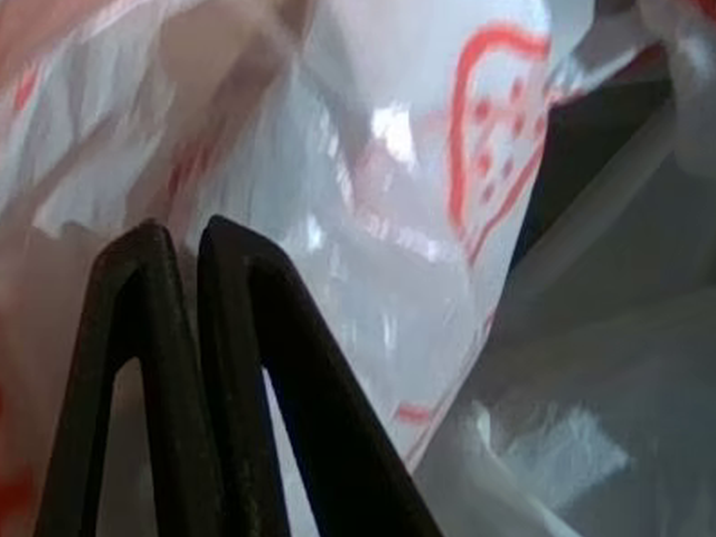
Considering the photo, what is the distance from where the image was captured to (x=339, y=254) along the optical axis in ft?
0.45

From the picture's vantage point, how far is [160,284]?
11.1cm

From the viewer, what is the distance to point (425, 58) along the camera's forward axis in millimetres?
144

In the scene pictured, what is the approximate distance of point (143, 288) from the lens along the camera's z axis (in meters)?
0.11

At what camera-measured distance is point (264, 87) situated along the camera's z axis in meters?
0.14

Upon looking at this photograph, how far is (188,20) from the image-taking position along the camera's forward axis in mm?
138

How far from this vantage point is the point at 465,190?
0.15 m

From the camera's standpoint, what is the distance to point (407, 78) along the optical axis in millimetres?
142
